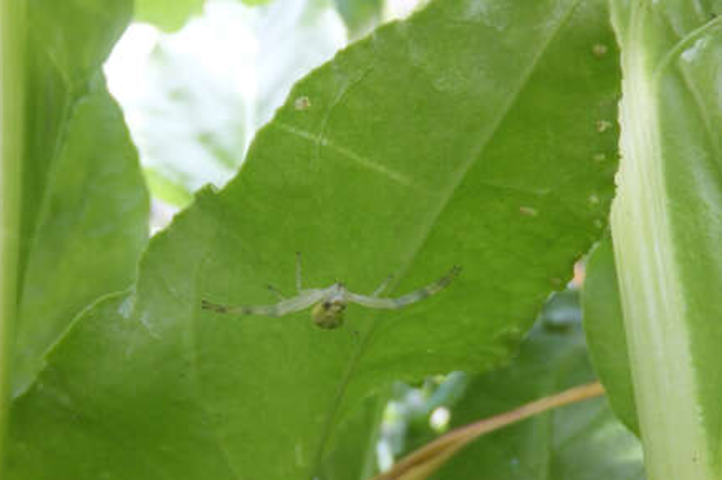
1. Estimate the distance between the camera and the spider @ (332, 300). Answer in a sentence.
It's about 11.5 centimeters away.
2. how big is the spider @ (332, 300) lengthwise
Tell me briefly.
Around 2.2 centimeters, longest side.
